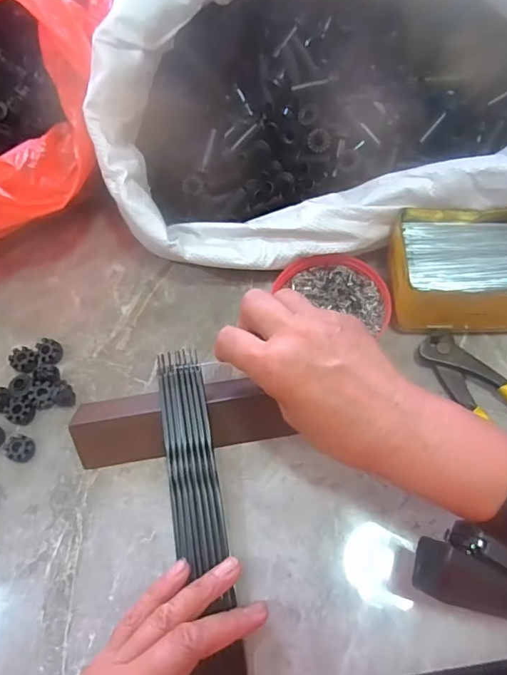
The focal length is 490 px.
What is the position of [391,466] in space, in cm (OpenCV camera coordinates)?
(7.5, 7.0, 26.2)

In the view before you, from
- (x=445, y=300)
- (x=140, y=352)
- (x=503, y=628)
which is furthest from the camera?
(x=140, y=352)

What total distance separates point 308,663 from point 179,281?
0.975 ft

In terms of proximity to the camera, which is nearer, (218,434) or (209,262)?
(218,434)

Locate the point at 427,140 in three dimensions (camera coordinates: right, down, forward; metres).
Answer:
(0.133, -0.150, 0.379)

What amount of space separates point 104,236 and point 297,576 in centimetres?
32.8

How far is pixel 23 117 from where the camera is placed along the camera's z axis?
44.6 cm

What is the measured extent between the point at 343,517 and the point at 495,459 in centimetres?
11.7

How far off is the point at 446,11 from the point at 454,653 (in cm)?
45.1

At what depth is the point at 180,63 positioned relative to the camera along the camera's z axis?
45.1cm

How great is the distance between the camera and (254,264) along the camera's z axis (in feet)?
1.284

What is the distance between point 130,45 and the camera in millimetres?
382

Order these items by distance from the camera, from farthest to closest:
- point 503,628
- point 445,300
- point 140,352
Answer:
point 140,352 > point 445,300 > point 503,628

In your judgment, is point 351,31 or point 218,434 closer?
point 218,434

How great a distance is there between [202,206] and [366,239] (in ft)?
0.454

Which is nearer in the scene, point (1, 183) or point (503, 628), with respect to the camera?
point (503, 628)

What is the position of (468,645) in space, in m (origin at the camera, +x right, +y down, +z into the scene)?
(0.130, 0.186, 0.286)

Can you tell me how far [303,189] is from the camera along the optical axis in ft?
1.291

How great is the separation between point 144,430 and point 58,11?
1.125 feet

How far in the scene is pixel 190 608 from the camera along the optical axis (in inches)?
10.94

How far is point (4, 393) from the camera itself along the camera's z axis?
0.377 m

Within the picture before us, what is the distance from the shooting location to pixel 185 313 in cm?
41.0

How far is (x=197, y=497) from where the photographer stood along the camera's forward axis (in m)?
0.320
